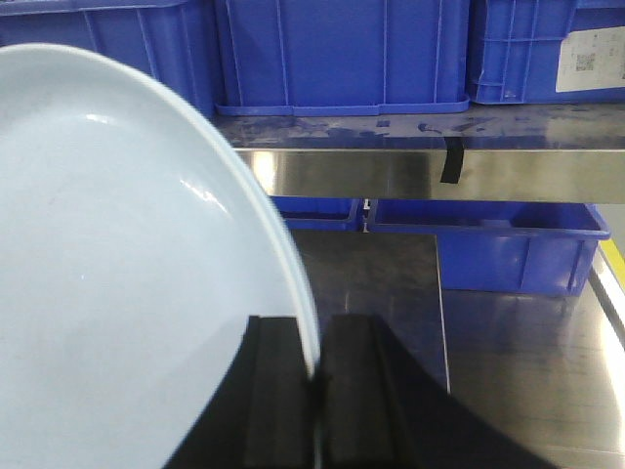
**Question:** What distance is the plate at column 128, row 265 from the camera at (inches)? Number only.
**Answer:** 6.4

**Question:** Which has the larger depth value, the spot at pixel column 562, row 302 or the shelf rail at column 371, row 175?
**Answer:** spot at pixel column 562, row 302

**Question:** How much farther from the camera is the spot at pixel column 245, row 106 than the spot at pixel column 176, row 355 (inches)? Number only.
**Answer:** 21.5

